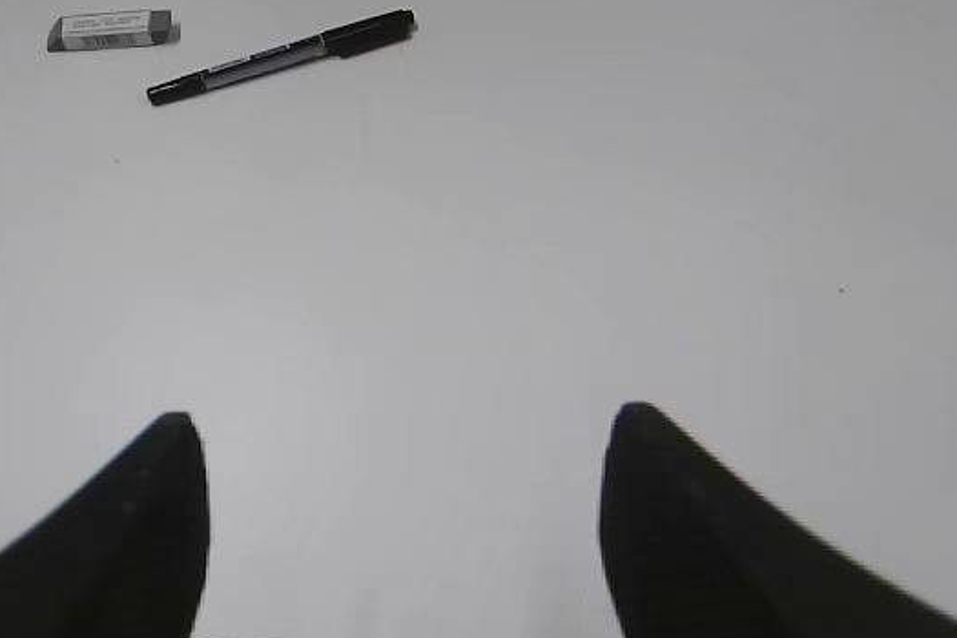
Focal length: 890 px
If I want the fingers aimed exactly at the eraser, how do I shift them without going forward? I need it in inches. Answer: 5.5 inches to the left, 0.2 inches up
How far ahead of the fingertips, along the approach axis, is the eraser? I need it in inches. Answer: 14.5 inches
